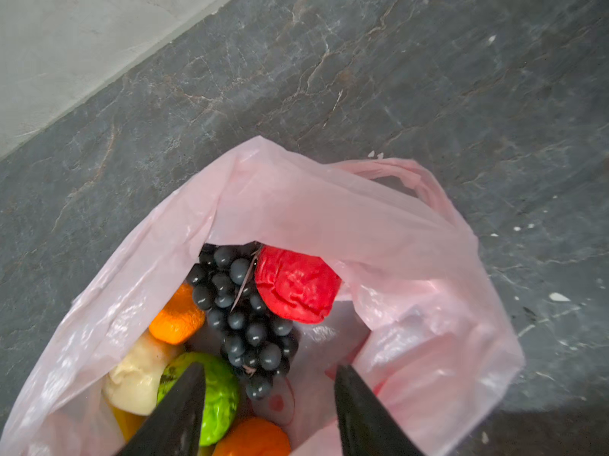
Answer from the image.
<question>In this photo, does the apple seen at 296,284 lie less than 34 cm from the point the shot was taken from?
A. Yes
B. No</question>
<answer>A. Yes</answer>
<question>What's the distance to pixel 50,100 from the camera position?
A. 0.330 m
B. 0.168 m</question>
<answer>A. 0.330 m</answer>
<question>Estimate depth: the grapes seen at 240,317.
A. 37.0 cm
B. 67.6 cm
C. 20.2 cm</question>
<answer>C. 20.2 cm</answer>
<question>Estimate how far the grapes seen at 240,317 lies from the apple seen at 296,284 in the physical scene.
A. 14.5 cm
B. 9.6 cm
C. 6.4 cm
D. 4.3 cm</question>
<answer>C. 6.4 cm</answer>
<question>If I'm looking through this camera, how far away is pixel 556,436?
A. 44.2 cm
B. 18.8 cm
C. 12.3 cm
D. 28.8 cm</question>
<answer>B. 18.8 cm</answer>
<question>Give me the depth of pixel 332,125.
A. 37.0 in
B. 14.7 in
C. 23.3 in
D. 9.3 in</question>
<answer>D. 9.3 in</answer>
